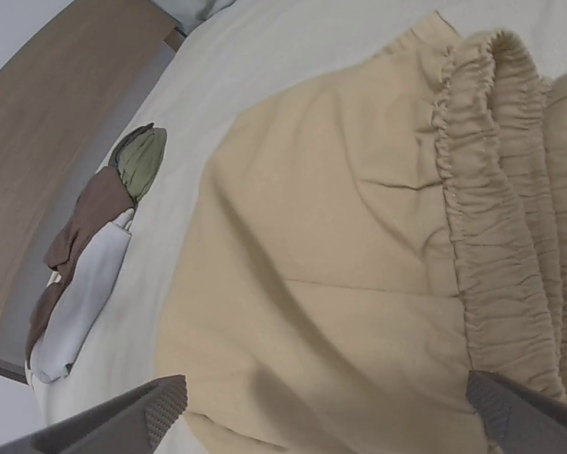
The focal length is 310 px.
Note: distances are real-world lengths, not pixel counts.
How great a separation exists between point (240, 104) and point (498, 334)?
14.76 inches

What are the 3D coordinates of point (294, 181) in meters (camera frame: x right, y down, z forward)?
(0.006, -0.026, 0.173)

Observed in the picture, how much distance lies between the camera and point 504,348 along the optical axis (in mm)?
82

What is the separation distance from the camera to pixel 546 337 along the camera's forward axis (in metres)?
0.07

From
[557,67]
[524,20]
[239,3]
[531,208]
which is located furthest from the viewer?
[239,3]

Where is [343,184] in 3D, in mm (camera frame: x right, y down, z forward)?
(30, -21, 151)

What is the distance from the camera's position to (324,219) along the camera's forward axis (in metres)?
0.15

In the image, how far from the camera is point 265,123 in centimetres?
20.7

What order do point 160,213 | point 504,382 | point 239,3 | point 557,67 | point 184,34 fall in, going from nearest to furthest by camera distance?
point 504,382 → point 557,67 → point 160,213 → point 239,3 → point 184,34

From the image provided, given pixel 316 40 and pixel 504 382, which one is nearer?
pixel 504 382

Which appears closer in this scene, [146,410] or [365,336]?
[146,410]

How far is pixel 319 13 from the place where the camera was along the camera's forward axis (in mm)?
382

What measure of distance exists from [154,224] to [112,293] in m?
0.12

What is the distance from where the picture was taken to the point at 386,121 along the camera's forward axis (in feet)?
0.47

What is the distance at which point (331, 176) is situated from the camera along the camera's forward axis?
0.520ft

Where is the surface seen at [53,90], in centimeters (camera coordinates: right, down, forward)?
(-78.8, -45.1, 86.6)

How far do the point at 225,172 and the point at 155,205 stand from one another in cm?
26.1

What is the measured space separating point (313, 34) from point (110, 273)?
0.42 metres

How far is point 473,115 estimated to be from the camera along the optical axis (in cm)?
9.7

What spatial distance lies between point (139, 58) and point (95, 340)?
1.15m

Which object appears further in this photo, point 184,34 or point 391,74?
point 184,34

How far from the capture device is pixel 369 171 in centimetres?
14.1

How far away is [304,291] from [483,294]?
0.08 m
